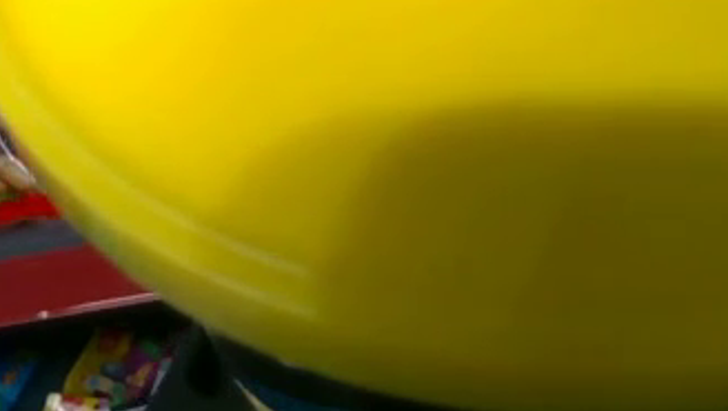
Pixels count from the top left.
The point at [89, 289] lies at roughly 43 centimetres from the camera.
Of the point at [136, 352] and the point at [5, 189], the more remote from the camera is the point at [136, 352].
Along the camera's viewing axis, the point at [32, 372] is 87 centimetres out.
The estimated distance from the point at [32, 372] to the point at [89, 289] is 52 centimetres.
